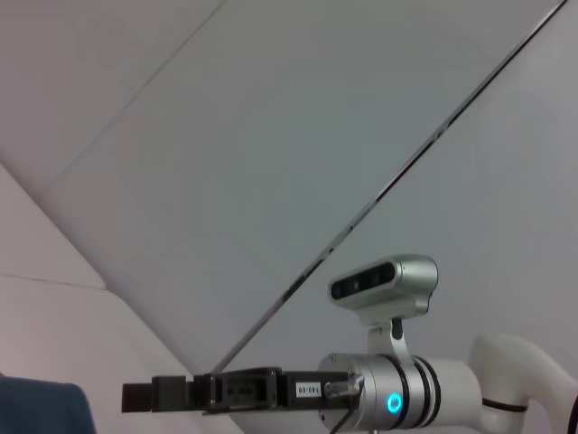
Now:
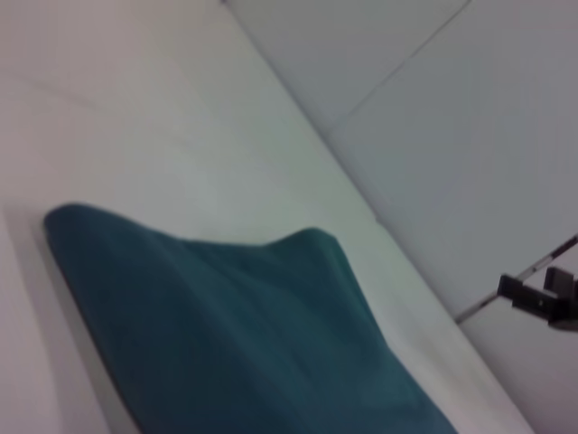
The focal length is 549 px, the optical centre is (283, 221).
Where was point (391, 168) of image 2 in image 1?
[119, 229]
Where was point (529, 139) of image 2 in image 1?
[249, 187]
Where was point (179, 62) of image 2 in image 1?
out of view
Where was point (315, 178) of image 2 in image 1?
[16, 252]
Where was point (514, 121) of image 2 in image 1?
[233, 170]
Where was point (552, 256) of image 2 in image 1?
[284, 298]
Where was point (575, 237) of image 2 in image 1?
[301, 277]
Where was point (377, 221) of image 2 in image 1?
[111, 288]
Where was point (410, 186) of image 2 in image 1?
[141, 246]
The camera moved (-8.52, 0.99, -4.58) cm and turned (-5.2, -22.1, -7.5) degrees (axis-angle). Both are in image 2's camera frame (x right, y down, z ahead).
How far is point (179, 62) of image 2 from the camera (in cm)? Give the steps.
In image 1: out of view, so can't triangulate
Estimated depth ≈ 63.0 cm
